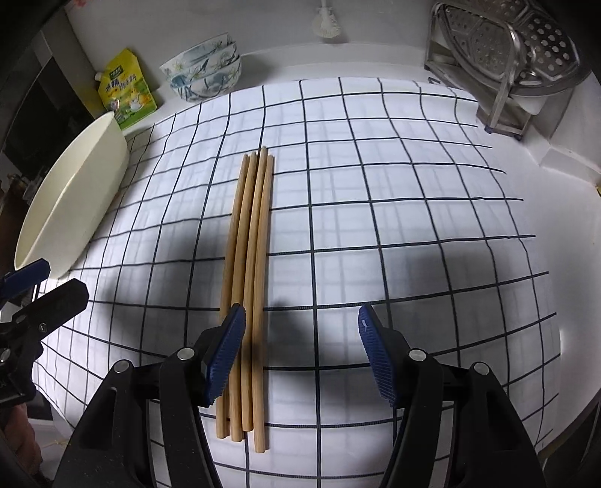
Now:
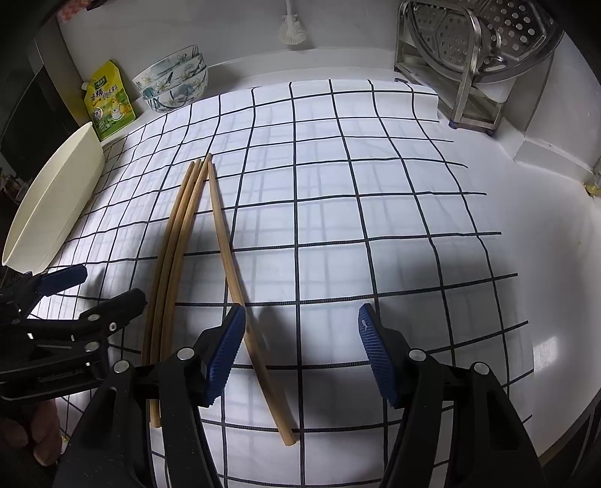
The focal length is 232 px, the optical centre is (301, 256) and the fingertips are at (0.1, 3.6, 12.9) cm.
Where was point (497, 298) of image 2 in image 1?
[501, 302]
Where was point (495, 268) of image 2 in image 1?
[501, 272]
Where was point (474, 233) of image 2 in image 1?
[482, 238]
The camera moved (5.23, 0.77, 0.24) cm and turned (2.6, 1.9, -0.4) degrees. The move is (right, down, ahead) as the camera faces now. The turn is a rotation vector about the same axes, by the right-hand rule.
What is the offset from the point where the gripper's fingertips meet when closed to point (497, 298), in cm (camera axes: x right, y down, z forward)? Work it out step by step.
In image 1: (501, 302)
Lens distortion: too large to triangulate
Depth by eye ≈ 11.8 cm
Right of the camera ≈ 13.8 cm
Down from the camera ≈ 3.0 cm
Offset = (right, down, depth) − fingertips = (13.8, 3.0, 11.8) − (0.1, 3.6, 12.9) = (13.7, -0.6, -1.1) cm
Is that point where the fingertips would close? no
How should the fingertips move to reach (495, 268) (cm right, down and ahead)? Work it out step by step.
In image 1: (501, 272)
Lens distortion: too large to triangulate
Depth by eye ≈ 12.8 cm
Right of the camera ≈ 14.5 cm
Down from the camera ≈ 0.9 cm
Offset = (right, down, depth) − fingertips = (14.5, 0.9, 12.8) − (0.1, 3.6, 12.9) = (14.4, -2.7, -0.1) cm
Is that point where the fingertips would close? no
